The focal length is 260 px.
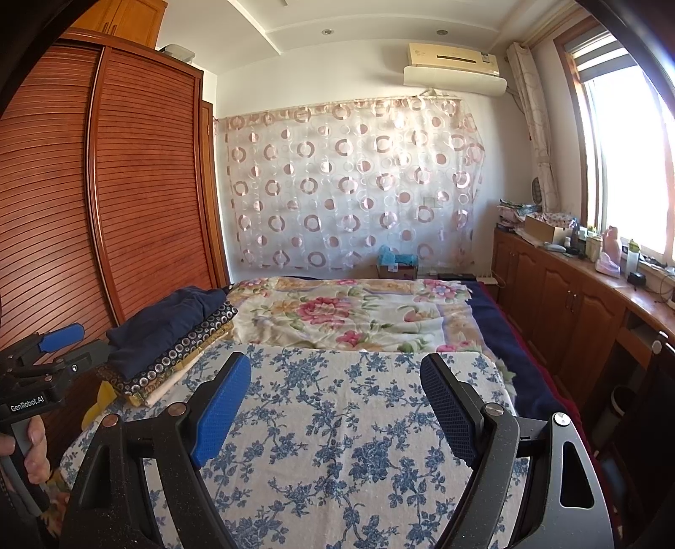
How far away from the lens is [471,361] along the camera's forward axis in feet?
1.355

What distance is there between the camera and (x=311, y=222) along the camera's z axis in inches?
81.88

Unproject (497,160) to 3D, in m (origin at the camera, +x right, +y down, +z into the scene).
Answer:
(1.297, -1.025, 1.660)

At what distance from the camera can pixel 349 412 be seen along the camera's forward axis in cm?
34.3

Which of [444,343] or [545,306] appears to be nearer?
[444,343]

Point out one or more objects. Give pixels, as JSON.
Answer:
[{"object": "wardrobe", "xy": [106, 190]}]

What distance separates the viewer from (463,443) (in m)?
0.072

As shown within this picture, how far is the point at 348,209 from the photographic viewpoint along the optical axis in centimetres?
200.4

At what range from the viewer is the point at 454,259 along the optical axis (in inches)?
78.52

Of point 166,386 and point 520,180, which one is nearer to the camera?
point 166,386

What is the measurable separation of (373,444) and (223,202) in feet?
7.580

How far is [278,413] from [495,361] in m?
0.753

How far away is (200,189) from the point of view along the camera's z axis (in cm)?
117.2

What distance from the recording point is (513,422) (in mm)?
64

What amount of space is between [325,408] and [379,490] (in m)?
0.157

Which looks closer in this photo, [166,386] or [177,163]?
[166,386]

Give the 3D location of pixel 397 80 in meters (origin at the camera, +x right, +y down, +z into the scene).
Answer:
(0.469, -1.620, 1.548)

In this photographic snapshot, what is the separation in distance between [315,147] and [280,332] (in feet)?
4.931
